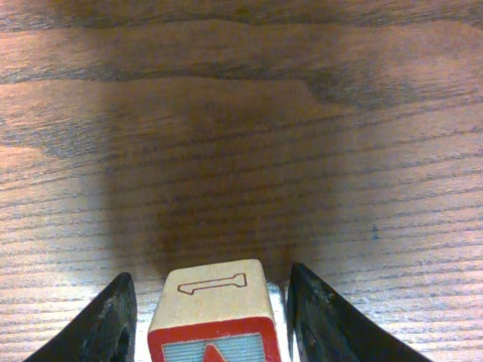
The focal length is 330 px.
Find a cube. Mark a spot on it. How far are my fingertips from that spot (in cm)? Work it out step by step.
Where the fingertips would meet: at (203, 299), depth ≈ 9.5 cm
Cube: at (212, 322), depth ≈ 7.2 cm
Ahead = object depth − fingertip depth = 7.2 − 9.5 = -2.3 cm
Right of the fingertips ≈ 0.2 cm
Down from the fingertips ≈ -0.3 cm
Distance = √(ahead² + right² + down²) = √((-2.3)² + 0.2² + (-0.3)²) = 2.3 cm
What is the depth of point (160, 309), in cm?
8.1
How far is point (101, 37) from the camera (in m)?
0.092
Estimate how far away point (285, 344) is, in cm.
10.3
